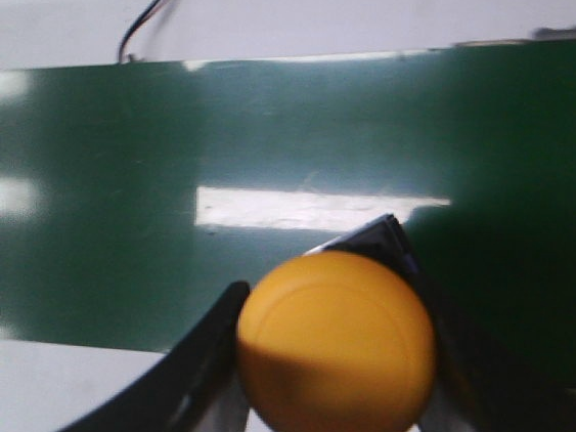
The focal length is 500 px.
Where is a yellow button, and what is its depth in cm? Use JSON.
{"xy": [338, 355], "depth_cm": 8.4}
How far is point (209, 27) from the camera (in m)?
0.340
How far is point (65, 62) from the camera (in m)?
0.366
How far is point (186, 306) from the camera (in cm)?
25.3
